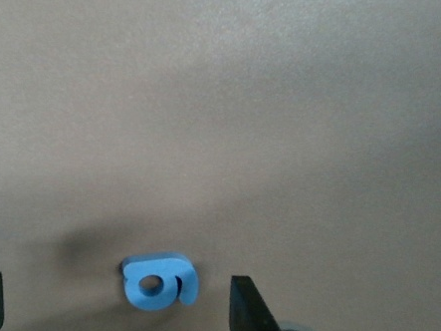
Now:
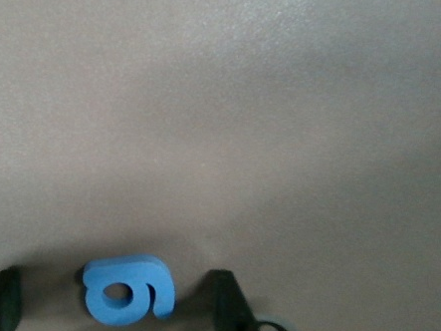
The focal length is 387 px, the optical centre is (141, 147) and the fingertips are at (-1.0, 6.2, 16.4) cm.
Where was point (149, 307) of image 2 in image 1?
[177, 295]
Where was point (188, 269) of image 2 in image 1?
[206, 257]
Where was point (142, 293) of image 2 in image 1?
[171, 284]
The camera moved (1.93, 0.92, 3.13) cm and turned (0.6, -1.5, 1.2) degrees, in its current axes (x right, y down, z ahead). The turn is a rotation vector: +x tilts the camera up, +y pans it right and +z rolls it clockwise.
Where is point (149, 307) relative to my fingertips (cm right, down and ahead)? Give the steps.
Same point in image 1: (177, 295)
Lens distortion: small
Without the rotation = (177, 295) rotated by (-0.6, 1.5, -1.2) degrees = (191, 299)
Disparity in x = 191 - 149 = 42 px
Pixels from centre = 191 - 141 = 50 px
Depth = (focal length · move right - pixels from centre · move ahead) / disparity = (387 · 1.93 - 50 · 3.13) / 42 = (746.91 - 156.5) / 42 = 590.41 / 42 = 14.1 cm
Right of the camera = (x - centre x) · depth / focal length = (149 - 141) · 14.1 / 387 = 0.3 cm
Down from the camera = (y - centre y) · depth / focal length = (307 - 147) · 14.1 / 387 = 5.8 cm
From the fingertips = (right, down, depth) - fingertips = (0.3, 5.8, 14.1) - (-1.0, 6.2, 16.4) = (1.3, -0.4, -2.3) cm
Between the fingers? yes
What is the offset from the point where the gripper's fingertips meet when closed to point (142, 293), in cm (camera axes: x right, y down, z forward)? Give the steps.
Same point in image 1: (171, 284)
Lens distortion: small
Without the rotation = (171, 284) rotated by (-0.6, 1.5, -1.2) degrees = (184, 288)
Disparity in x = 184 - 142 = 42 px
Pixels from centre = 184 - 141 = 43 px
Depth = (focal length · move right - pixels from centre · move ahead) / disparity = (387 · 1.93 - 43 · 3.13) / 42 = (746.91 - 134.59) / 42 = 612.32 / 42 = 14.6 cm
Right of the camera = (x - centre x) · depth / focal length = (142 - 141) · 14.6 / 387 = 0.0 cm
Down from the camera = (y - centre y) · depth / focal length = (293 - 147) · 14.6 / 387 = 5.5 cm
From the fingertips = (right, down, depth) - fingertips = (0.0, 5.5, 14.6) - (-1.0, 6.2, 16.4) = (1.0, -0.7, -1.8) cm
Between the fingers? yes
